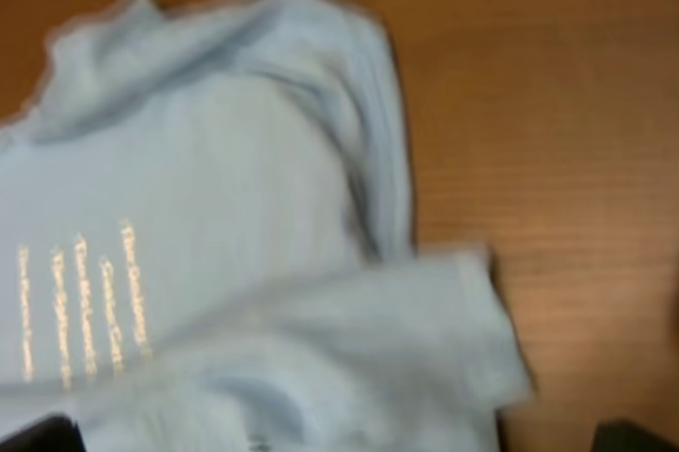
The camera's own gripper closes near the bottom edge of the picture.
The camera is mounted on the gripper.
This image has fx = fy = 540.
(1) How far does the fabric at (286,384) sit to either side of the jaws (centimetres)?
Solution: left 2 cm
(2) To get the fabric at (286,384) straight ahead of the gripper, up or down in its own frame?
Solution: down
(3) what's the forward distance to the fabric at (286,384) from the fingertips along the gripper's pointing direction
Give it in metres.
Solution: 0.13 m
